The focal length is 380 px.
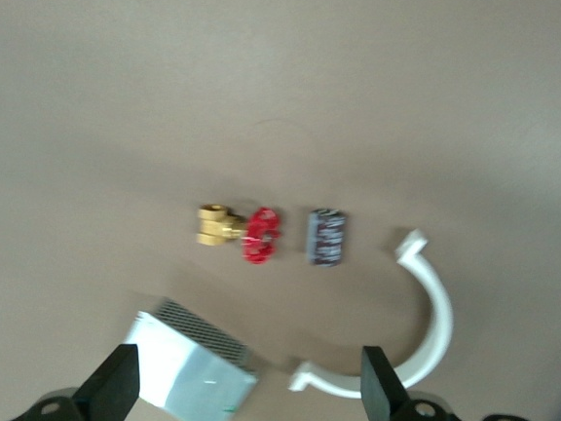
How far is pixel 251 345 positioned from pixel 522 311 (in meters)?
0.264

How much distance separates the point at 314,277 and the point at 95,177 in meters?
0.238

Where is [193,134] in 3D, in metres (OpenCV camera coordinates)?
(-0.080, -0.069, 0.349)

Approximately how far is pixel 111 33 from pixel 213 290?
0.259 m

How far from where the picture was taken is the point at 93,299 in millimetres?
412

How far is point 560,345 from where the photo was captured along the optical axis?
0.349 m

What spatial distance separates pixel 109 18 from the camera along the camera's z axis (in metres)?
0.333

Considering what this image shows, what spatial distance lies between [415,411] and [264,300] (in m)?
0.288

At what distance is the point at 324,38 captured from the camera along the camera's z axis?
313mm

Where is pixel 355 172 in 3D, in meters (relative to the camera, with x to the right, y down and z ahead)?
(0.066, -0.034, 0.336)

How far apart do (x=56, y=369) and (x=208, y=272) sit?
24.8 centimetres

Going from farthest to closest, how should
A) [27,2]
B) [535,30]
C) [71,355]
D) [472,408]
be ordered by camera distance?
[71,355] > [472,408] > [27,2] > [535,30]

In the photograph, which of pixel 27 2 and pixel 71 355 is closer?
pixel 27 2

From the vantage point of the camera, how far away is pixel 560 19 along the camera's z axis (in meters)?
0.287

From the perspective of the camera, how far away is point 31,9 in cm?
34.1

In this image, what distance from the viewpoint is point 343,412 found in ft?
1.320

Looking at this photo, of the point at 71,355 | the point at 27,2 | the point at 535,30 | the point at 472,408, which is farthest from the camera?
the point at 71,355

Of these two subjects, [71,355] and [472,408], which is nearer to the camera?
[472,408]

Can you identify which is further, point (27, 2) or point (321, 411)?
point (321, 411)

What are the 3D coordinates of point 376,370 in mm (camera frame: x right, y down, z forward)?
(33, 55, 127)

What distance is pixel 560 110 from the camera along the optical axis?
0.301 meters

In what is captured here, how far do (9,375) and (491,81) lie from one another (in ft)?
2.025

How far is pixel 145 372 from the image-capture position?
1.242ft
